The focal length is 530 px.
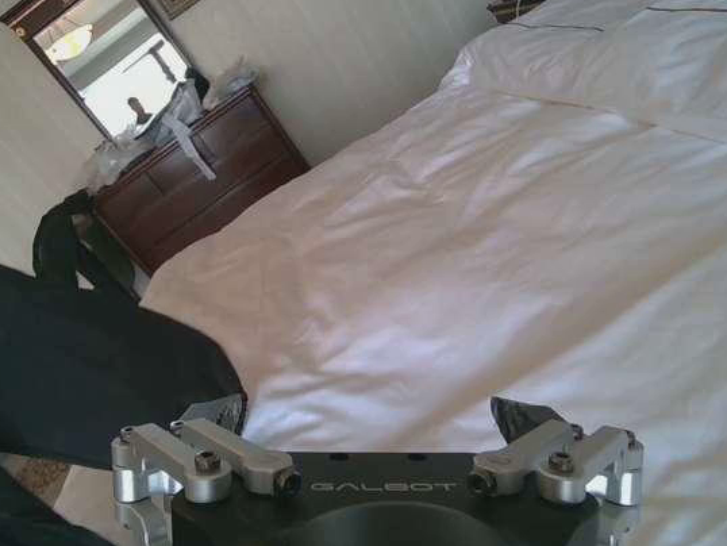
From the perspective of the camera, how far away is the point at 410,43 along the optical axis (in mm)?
3347

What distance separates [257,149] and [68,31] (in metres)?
1.272

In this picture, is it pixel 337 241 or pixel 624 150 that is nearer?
pixel 624 150

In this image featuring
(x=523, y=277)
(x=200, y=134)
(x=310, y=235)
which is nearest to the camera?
(x=523, y=277)

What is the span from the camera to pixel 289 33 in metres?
3.201

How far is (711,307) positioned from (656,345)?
0.170ft

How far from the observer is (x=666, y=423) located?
1.232ft

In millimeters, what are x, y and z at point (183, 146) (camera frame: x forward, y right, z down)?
(2823, -973, -681)

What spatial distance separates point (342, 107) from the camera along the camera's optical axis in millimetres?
3408

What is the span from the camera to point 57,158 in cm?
318.3

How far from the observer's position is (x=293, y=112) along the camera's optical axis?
336.5 centimetres

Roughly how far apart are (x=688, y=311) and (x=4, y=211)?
3796mm

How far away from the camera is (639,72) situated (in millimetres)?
742

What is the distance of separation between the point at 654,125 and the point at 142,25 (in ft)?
10.112

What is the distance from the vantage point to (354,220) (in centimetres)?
104.4

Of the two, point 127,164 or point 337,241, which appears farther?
point 127,164

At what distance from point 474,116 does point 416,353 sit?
2.335ft

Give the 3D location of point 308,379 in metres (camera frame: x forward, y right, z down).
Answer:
(0.664, -0.070, 0.134)

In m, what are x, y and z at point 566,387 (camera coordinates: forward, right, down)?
(0.445, 0.169, 0.095)

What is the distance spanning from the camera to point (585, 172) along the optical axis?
2.244ft

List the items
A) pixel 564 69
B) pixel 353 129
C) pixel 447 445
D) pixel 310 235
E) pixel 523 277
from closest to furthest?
pixel 447 445
pixel 523 277
pixel 564 69
pixel 310 235
pixel 353 129

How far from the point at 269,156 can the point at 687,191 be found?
8.625ft

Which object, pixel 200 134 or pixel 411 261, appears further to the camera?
pixel 200 134
